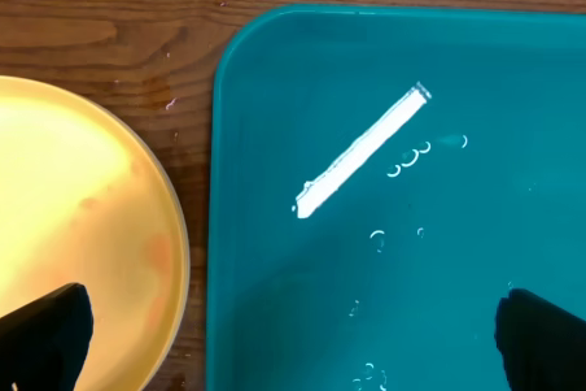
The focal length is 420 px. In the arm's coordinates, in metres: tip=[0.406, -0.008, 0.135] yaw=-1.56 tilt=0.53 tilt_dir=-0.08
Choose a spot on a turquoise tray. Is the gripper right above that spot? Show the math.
Turquoise tray: at (463, 150)
Where the gripper would land: (280, 236)
Gap right in the picture: about 0.105 m
Gap up in the picture: about 0.049 m
Picture right, in the arm's axes = (cos(yaw), sin(yaw)) = (cos(-1.56), sin(-1.56)) = (0.011, -1.000)
Picture up, in the arm's axes = (-sin(yaw), cos(yaw)) = (1.000, 0.011)
Move = gap right * picture right + gap up * picture up = 0.105 * (0.011, -1.000) + 0.049 * (1.000, 0.011) = (0.050, -0.104) m
Goal = tip + move = (0.406, -0.008) + (0.050, -0.104) = (0.456, -0.112) m
Distance to move = sqrt(0.050^2 + (-0.104)^2) = 0.115 m
Lined up (within 0.02 m)? 0.115 >= 0.02, so no
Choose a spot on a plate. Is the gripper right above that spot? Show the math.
Plate: at (30, 203)
Where the gripper would land: (280, 236)
Gap right in the picture: about -0.133 m
Gap up in the picture: about 0.017 m
Picture right, in the arm's axes = (cos(yaw), sin(yaw)) = (cos(-1.56), sin(-1.56)) = (0.011, -1.000)
Picture up, in the arm's axes = (-sin(yaw), cos(yaw)) = (1.000, 0.011)
Move = gap right * picture right + gap up * picture up = -0.133 * (0.011, -1.000) + 0.017 * (1.000, 0.011) = (0.016, 0.133) m
Goal = tip + move = (0.406, -0.008) + (0.016, 0.133) = (0.422, 0.125) m
Distance to move = sqrt(0.016^2 + 0.133^2) = 0.134 m
Lined up (within 0.02 m)? 0.134 >= 0.02, so no
